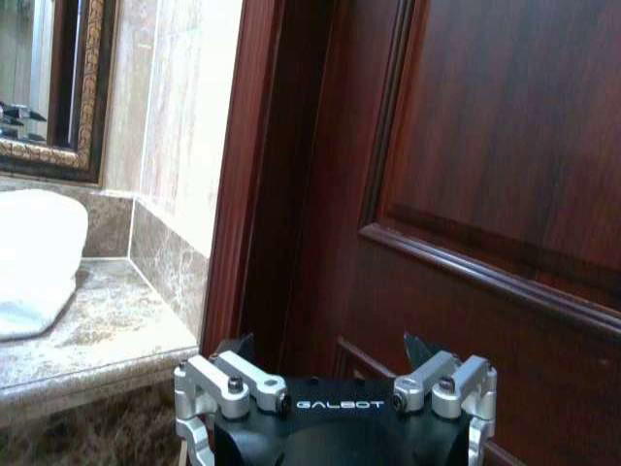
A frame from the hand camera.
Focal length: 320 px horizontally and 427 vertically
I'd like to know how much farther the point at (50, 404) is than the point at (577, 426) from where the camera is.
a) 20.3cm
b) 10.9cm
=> b
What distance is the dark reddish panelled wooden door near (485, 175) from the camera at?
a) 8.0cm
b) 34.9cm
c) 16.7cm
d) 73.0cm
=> b
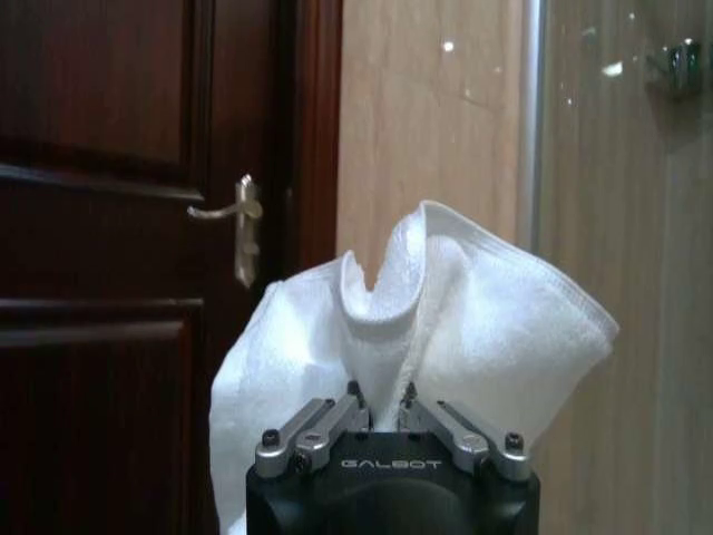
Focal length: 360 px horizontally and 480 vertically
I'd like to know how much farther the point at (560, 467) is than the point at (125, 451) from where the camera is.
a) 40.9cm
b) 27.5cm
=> a
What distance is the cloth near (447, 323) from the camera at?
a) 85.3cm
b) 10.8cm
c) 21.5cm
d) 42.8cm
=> c
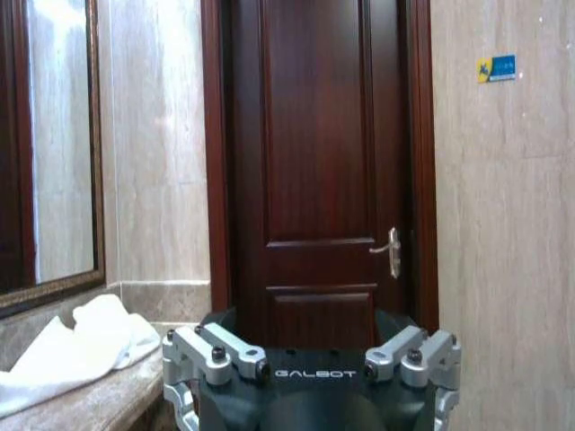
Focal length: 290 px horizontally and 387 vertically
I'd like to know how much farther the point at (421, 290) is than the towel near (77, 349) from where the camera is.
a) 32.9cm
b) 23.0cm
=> b
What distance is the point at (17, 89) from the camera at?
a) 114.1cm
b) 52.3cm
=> a
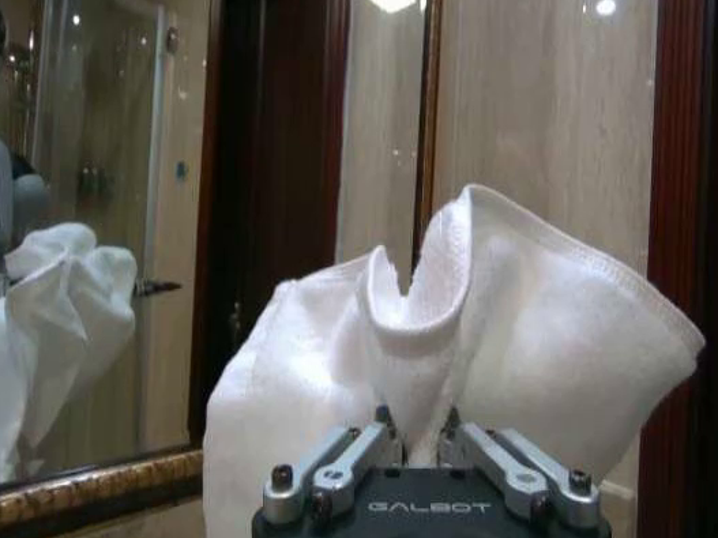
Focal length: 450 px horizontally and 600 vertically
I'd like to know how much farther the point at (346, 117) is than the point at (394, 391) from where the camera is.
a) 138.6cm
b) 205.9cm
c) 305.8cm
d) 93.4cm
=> d
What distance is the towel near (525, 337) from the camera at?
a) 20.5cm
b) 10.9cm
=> a
